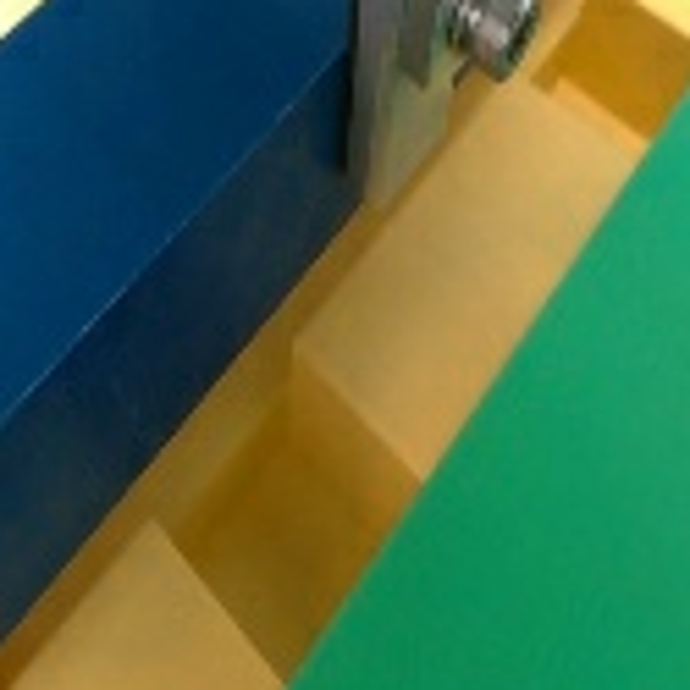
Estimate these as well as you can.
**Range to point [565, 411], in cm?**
11.8 centimetres

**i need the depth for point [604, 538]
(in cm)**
11.1 centimetres

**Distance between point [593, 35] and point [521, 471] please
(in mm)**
118 millimetres

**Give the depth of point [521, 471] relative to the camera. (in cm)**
11.4 centimetres

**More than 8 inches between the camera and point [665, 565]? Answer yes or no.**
no

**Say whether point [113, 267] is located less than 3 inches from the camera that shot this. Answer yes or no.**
no

